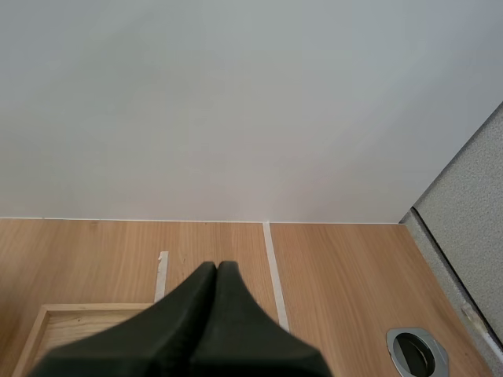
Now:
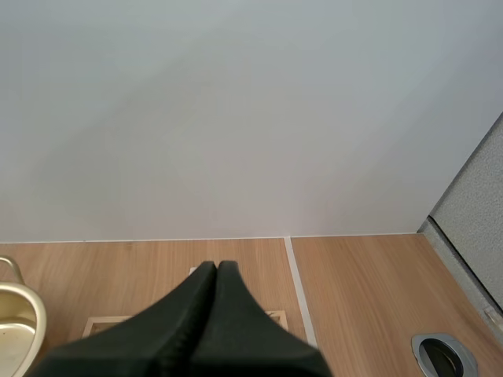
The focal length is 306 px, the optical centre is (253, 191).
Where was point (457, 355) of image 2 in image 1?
[429, 350]
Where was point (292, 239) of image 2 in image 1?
[271, 224]
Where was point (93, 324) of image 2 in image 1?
[47, 312]
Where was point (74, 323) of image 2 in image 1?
[26, 309]
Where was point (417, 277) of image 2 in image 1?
[396, 270]
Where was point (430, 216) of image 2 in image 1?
[413, 207]
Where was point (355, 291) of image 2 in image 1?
[333, 282]
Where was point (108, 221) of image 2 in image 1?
[70, 198]
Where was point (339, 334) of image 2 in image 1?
[314, 327]
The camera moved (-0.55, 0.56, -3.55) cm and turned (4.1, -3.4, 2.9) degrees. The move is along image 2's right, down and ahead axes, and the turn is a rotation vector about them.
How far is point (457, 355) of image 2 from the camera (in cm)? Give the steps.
In image 1: (429, 350)
Lens distortion: small
Corrected for the turn = (429, 350) rotated by (-4.1, 3.4, -2.9) degrees = (471, 375)
Disparity in y = 375 - 355 = 20 px
Pixels from centre = 375 - 191 = 184 px
Depth = (focal length × move down - pixels from centre × move ahead) / disparity = (306 × 0.56 - 184 × (-3.55)) / 20 = (171.36 - (-653.2)) / 20 = 824.56 / 20 = 41.2 cm
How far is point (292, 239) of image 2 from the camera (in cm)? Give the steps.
In image 1: (271, 224)
Lens distortion: small
Corrected for the turn = (271, 224) rotated by (-4.1, 3.4, -2.9) degrees = (292, 245)
Disparity in y = 245 - 239 = 6 px, too small to triangulate
Depth ≈ 55.2 cm
